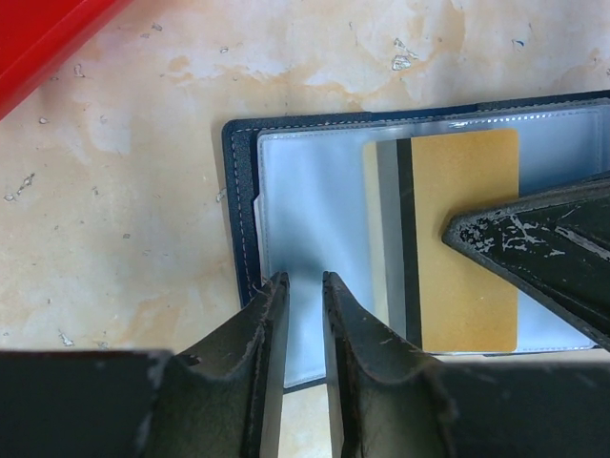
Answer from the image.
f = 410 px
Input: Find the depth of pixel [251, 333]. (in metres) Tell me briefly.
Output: Estimated at 0.095 m.
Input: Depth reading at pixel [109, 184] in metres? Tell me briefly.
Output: The depth is 0.135 m.
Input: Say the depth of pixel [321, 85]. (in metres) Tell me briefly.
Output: Roughly 0.152 m.
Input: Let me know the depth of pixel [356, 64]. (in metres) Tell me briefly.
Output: Depth: 0.155 m.
